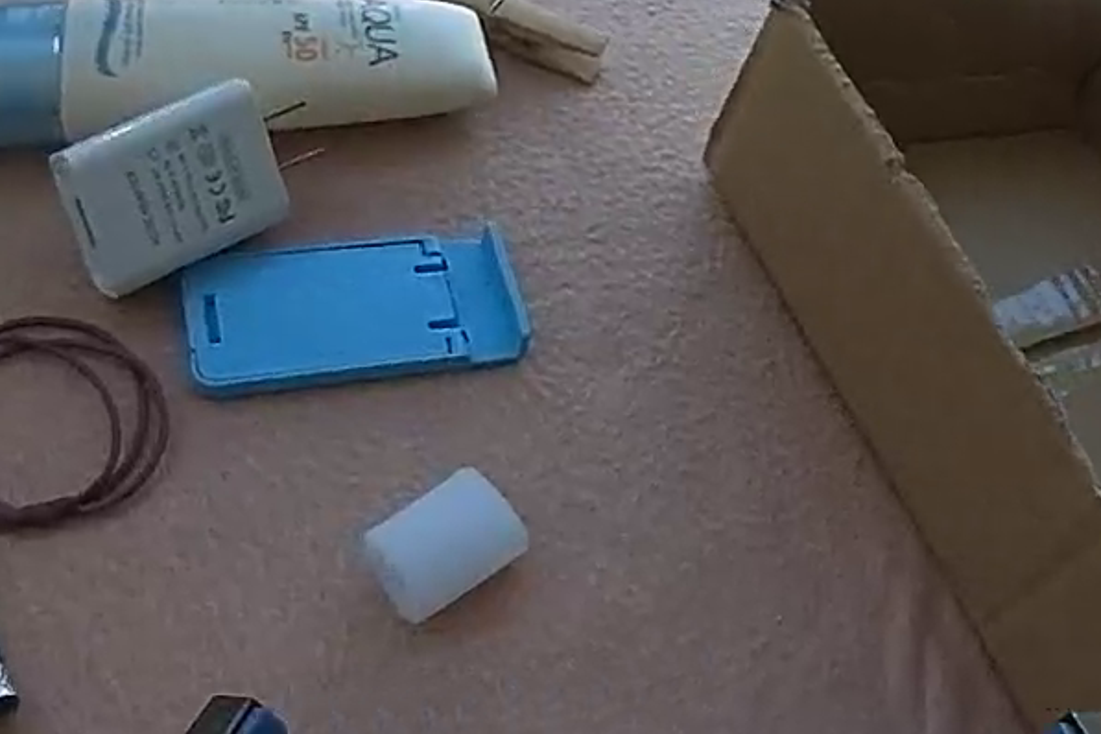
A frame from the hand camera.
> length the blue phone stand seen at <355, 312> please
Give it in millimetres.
80 millimetres
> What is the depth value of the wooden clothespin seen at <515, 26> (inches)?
12.5 inches
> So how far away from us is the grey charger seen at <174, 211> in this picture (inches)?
9.2 inches
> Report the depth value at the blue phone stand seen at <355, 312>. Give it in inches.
10.0 inches
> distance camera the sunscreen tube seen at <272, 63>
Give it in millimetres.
262 millimetres
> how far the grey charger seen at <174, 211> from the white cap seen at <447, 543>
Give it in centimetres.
9.6 centimetres
